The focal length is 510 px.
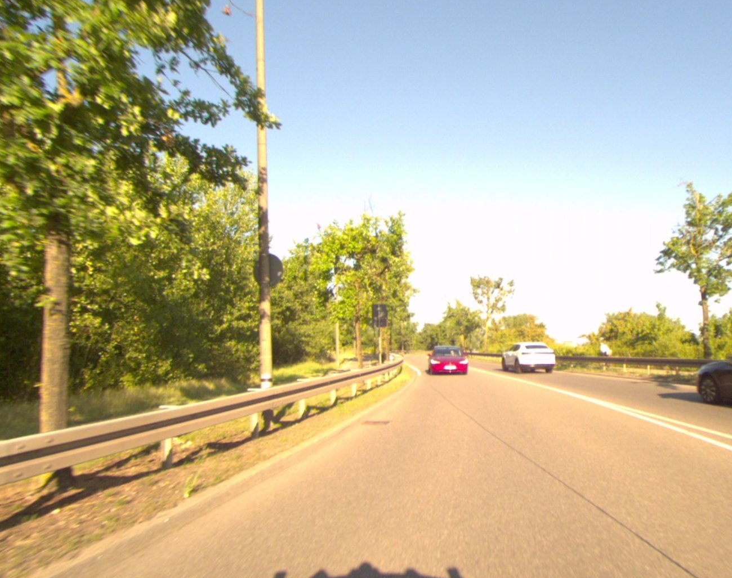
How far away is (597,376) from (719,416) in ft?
41.8

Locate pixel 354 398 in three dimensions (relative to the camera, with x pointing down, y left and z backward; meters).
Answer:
(2.90, 0.19, -13.68)

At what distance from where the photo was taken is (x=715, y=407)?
33.8ft

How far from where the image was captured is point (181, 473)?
21.5 feet

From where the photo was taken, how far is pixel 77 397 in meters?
14.4

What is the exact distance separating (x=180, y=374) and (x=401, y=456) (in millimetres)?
10588

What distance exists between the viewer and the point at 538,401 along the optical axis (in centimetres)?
1320

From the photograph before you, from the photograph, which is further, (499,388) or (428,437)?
(499,388)

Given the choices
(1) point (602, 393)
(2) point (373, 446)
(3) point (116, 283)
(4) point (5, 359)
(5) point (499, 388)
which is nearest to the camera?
(2) point (373, 446)

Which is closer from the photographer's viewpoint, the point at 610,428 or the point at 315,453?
the point at 315,453

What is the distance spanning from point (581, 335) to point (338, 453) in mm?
43920

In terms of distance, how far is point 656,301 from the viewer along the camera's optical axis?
101ft

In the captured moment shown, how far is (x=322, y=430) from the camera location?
365 inches

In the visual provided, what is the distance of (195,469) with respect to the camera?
6.71 meters

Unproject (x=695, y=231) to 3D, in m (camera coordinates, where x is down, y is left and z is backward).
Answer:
(-2.33, -12.67, -17.89)

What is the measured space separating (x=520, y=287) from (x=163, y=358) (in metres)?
42.5

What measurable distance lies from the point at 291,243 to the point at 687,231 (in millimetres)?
13150

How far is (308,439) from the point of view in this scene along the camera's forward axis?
8.46 meters

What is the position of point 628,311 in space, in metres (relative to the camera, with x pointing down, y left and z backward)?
(1.45, -18.83, -33.71)

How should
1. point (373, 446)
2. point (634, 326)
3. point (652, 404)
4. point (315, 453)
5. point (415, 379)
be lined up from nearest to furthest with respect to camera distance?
1. point (315, 453)
2. point (373, 446)
3. point (652, 404)
4. point (415, 379)
5. point (634, 326)

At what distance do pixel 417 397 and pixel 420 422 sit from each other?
16.0 feet

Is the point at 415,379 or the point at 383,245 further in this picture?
the point at 415,379

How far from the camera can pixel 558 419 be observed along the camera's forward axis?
9951mm
